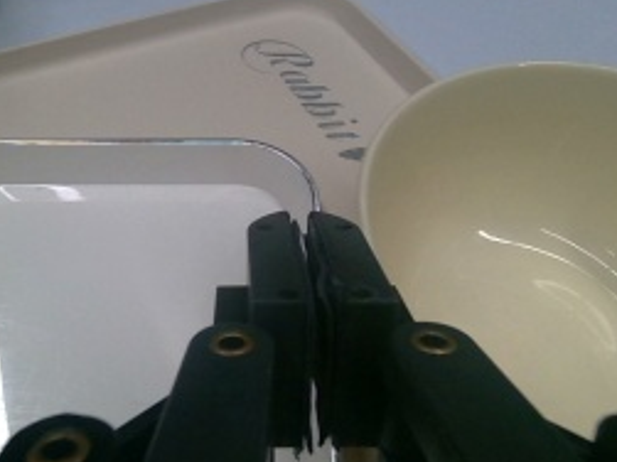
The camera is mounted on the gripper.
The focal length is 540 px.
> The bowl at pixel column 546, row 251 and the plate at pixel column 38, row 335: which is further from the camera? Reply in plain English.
Between the bowl at pixel column 546, row 251 and the plate at pixel column 38, row 335, the more distant from the lens is the bowl.
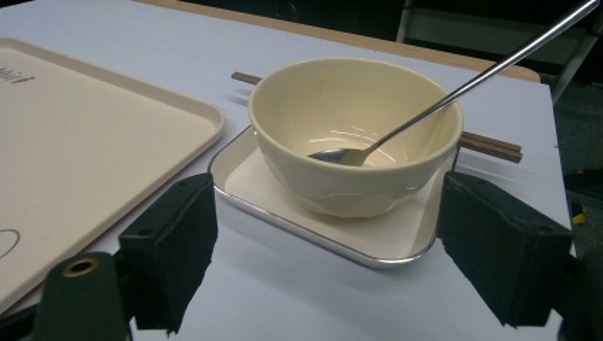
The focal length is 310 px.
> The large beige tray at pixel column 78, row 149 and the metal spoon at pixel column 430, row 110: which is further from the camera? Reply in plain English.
Between the large beige tray at pixel column 78, row 149 and the metal spoon at pixel column 430, row 110, the more distant from the lens is the large beige tray.
